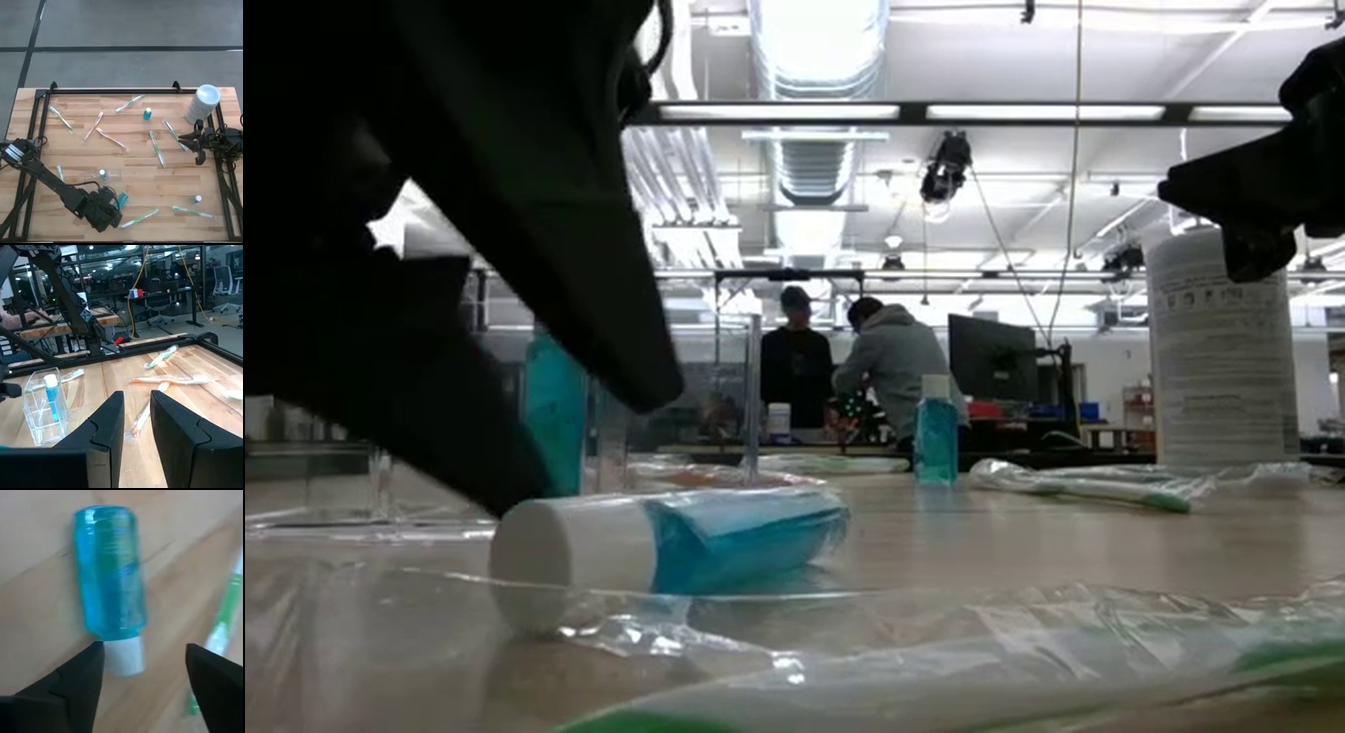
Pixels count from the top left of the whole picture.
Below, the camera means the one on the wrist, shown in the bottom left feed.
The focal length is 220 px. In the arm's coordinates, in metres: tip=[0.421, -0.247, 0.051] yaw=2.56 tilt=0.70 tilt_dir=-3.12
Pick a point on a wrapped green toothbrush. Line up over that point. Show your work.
Wrapped green toothbrush: at (233, 604)
Where the gripper would land: (137, 650)
Gap right in the image ≈ 0.100 m
Gap up in the image ≈ 0.028 m
Image right, in the arm's axes = (cos(yaw), sin(yaw)) = (cos(2.56), sin(2.56)) = (-0.836, 0.549)
Image up, in the arm's axes = (-sin(yaw), cos(yaw)) = (-0.549, -0.836)
Move = gap right × image right + gap up × image up = 0.100 × (-0.836, 0.549) + 0.028 × (-0.549, -0.836) = (-0.099, 0.031) m
Target = tip + move = (0.421, -0.247) + (-0.099, 0.031) = (0.322, -0.216) m
Length of the move = √((-0.099)² + 0.031²) = 0.104 m
Lined up to begin with (within 0.02 m)? 0.104 ≥ 0.02, so no
